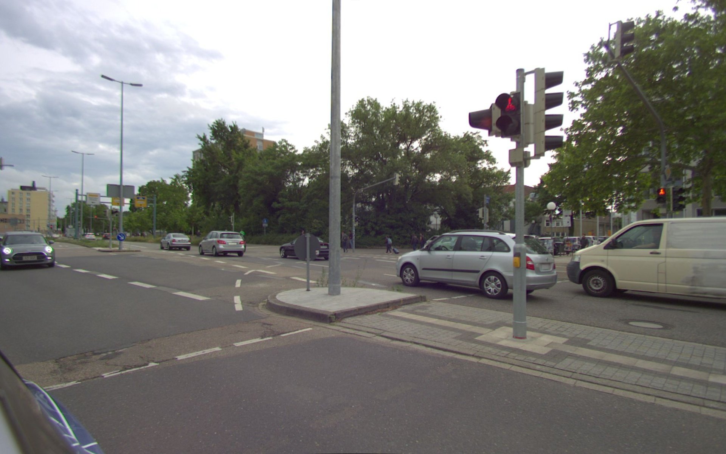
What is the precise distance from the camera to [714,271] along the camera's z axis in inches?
304

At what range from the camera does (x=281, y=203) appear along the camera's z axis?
138ft

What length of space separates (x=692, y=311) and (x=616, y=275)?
1.52 m

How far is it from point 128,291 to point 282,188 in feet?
119

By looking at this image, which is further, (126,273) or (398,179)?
(398,179)

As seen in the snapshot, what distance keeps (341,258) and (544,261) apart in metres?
4.12

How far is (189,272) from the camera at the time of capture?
46.9ft

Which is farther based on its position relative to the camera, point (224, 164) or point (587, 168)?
point (224, 164)

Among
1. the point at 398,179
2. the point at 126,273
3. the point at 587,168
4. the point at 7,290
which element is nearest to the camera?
the point at 7,290

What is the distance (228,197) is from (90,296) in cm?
5238

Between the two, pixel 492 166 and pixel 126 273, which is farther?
pixel 492 166

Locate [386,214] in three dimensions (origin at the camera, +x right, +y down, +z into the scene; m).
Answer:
(3.21, -1.23, 41.29)

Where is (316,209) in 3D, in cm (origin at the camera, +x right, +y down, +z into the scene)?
(-462, -176, 4257)

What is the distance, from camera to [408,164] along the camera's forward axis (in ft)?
124

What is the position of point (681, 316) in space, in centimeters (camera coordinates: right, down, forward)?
(617, 167, 718)

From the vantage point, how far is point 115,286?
10.5 meters

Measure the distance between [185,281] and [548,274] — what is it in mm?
9918

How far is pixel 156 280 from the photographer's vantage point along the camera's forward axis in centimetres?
1171

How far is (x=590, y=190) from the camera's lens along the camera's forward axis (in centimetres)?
1854

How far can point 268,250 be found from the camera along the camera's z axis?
36.8 meters

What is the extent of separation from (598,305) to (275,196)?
44228 millimetres

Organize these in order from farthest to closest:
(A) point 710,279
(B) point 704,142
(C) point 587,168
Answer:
(C) point 587,168 → (B) point 704,142 → (A) point 710,279

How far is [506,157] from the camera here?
488cm
